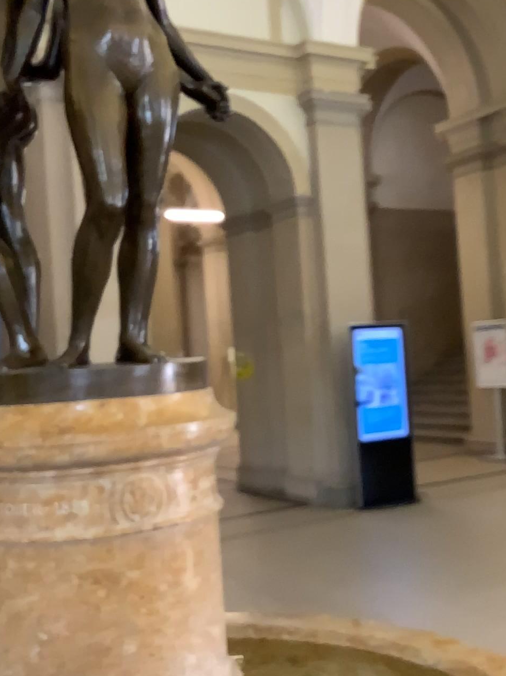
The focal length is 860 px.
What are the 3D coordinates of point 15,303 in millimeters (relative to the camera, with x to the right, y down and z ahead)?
(-436, -63, 1599)

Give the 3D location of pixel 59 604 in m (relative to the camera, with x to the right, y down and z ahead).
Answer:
(-0.32, 0.44, 1.44)

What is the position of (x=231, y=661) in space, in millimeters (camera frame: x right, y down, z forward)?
(-40, 613, 1649)

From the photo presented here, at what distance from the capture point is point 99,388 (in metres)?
1.46

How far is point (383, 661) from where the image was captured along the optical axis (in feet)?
7.39

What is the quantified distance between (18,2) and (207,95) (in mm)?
393

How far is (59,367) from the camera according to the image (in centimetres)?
149

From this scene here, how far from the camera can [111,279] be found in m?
1.54

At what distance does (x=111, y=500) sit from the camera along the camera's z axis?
1447 millimetres

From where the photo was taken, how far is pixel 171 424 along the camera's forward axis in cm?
146

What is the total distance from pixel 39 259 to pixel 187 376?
37 centimetres

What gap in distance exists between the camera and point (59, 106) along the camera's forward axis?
1.50 meters

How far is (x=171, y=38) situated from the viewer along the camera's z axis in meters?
1.64

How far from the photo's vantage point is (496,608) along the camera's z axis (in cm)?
474
